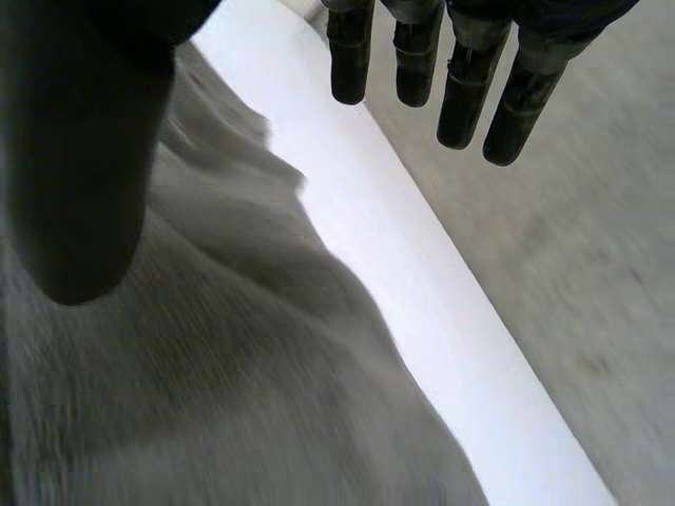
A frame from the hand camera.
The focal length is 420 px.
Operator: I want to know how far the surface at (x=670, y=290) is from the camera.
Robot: 489 millimetres
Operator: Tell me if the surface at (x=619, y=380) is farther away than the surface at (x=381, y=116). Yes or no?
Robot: No
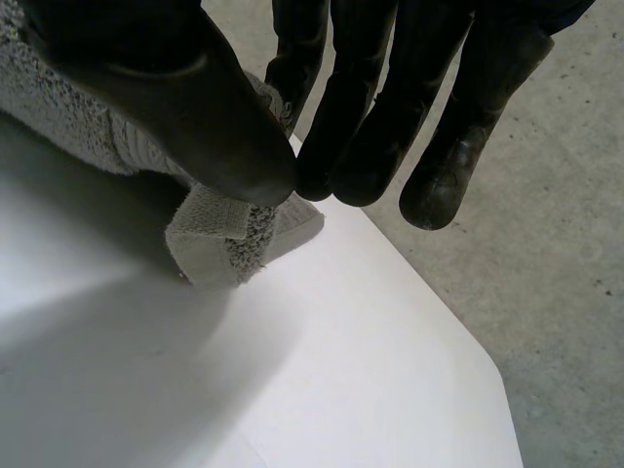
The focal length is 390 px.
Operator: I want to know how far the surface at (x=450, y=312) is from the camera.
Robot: 673 millimetres
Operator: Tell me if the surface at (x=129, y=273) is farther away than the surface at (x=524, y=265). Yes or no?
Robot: No
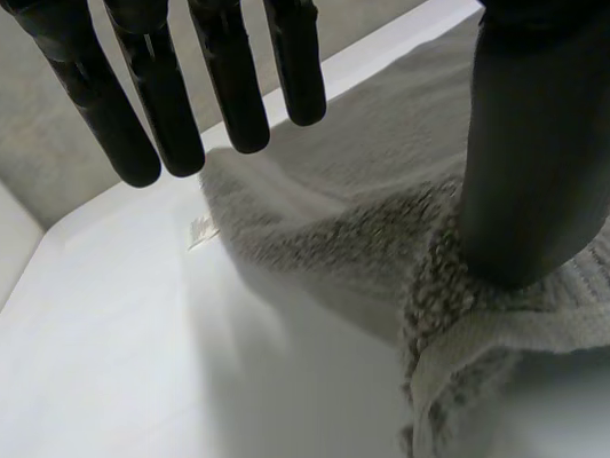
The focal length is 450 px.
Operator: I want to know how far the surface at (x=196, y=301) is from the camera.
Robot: 286 millimetres
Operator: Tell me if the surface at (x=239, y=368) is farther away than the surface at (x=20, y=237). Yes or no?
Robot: No
